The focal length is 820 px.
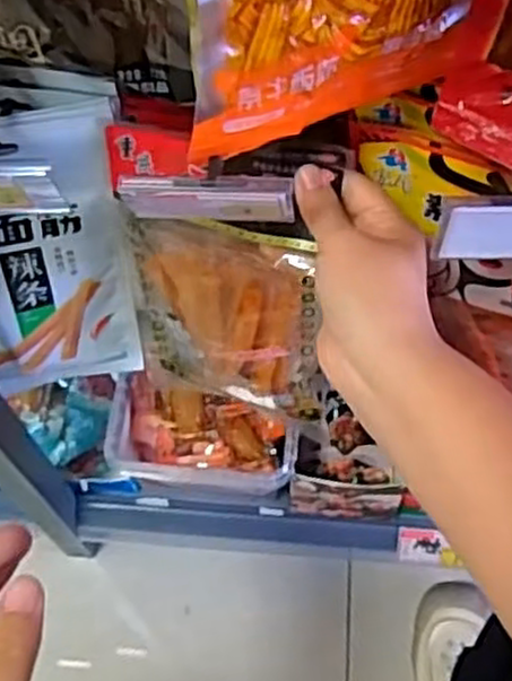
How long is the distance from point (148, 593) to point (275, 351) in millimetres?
435

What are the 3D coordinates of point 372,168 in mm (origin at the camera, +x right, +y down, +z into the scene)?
(69, -102, 475)

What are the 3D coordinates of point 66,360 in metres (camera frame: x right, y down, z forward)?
(-0.134, 0.013, 0.595)

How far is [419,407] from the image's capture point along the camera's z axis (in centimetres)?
37.6

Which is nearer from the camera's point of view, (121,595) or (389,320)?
(389,320)

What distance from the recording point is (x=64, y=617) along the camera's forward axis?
0.85m

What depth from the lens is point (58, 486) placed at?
737 millimetres

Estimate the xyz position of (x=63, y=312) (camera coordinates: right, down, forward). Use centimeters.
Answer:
(-12.7, -2.0, 55.0)

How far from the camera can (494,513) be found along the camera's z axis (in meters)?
0.36

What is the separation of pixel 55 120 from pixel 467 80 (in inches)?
8.83

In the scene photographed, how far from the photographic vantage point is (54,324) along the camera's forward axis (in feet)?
1.83

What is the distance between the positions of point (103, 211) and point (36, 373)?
0.504ft

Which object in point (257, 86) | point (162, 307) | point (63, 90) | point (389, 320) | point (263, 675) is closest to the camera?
point (257, 86)

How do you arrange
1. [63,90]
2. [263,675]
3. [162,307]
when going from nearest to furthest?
[63,90] → [162,307] → [263,675]

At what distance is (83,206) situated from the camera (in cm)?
48.8

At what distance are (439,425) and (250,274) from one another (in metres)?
0.16

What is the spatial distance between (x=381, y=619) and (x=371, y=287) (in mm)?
545

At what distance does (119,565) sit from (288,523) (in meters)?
0.17

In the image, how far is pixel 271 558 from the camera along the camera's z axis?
2.885 ft

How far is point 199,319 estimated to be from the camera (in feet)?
1.73

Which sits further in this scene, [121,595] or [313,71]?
[121,595]

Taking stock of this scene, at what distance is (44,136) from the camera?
1.477 feet

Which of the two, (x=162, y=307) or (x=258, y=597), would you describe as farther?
(x=258, y=597)
